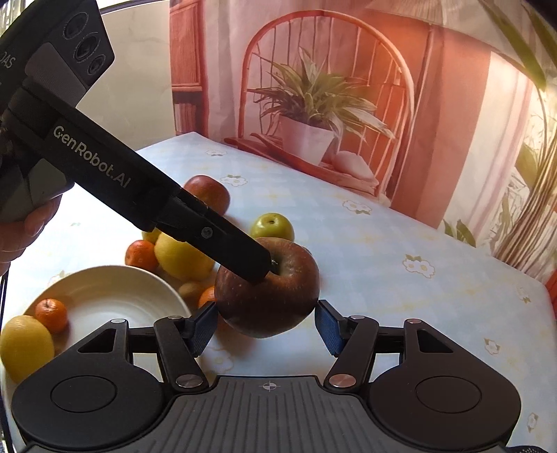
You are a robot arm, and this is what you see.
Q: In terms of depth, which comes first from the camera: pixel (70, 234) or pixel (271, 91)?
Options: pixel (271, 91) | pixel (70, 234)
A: pixel (70, 234)
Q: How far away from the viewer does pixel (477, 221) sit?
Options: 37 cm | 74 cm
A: 37 cm
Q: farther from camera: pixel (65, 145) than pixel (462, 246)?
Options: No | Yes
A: No
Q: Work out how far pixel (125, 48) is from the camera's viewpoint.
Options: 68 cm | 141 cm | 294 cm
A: 68 cm
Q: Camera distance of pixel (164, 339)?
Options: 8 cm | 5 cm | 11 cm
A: 8 cm
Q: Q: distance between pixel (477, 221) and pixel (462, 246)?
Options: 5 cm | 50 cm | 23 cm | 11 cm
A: 11 cm
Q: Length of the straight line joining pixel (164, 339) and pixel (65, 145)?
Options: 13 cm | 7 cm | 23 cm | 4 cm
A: 7 cm
